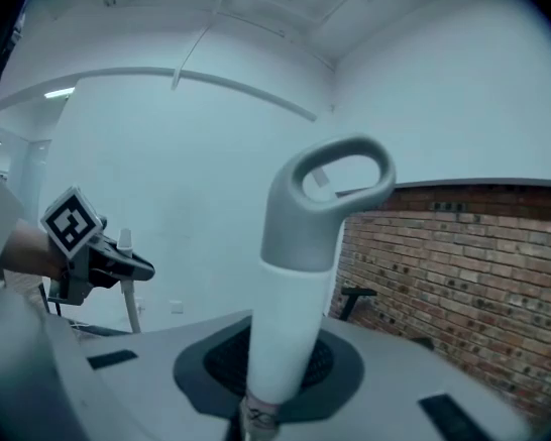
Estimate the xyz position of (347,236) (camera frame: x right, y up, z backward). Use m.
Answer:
(0.625, -0.134, -1.242)

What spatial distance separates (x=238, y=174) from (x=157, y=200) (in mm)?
576

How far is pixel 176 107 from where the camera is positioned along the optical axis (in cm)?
84.2

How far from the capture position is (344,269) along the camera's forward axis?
3.960 feet

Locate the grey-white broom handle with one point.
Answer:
(301, 274)

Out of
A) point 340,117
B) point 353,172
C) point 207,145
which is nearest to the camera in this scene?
point 207,145

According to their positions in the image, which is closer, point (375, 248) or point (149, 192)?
point (149, 192)

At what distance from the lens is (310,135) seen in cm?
129.9

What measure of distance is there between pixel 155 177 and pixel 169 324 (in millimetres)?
1078

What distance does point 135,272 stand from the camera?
0.603ft

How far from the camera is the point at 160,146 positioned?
83.5cm

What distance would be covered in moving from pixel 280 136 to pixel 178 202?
3.011ft

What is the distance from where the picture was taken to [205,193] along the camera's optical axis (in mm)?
978

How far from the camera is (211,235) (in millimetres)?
1004

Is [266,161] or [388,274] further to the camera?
[266,161]

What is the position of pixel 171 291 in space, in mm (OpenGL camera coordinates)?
(-746, -490, -891)

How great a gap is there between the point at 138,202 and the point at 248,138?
88.4cm

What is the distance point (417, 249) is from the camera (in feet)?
2.344
